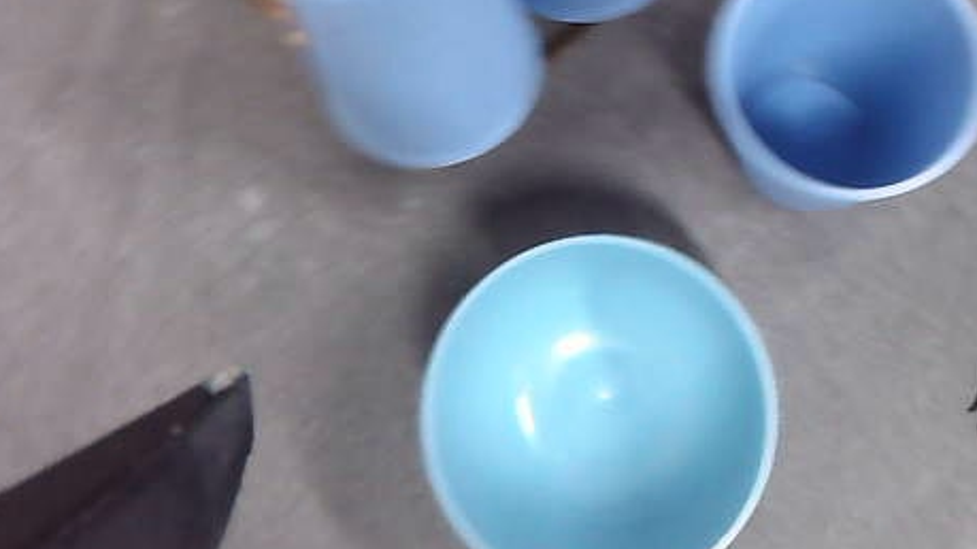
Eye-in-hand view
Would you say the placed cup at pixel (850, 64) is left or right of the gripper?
right
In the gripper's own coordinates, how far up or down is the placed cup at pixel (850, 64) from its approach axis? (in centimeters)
down: 2.6
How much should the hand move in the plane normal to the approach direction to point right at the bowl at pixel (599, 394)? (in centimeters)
left: 0.9, then down: 14.8
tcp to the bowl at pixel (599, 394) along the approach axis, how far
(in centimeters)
21.7
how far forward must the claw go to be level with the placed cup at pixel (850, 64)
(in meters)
0.259
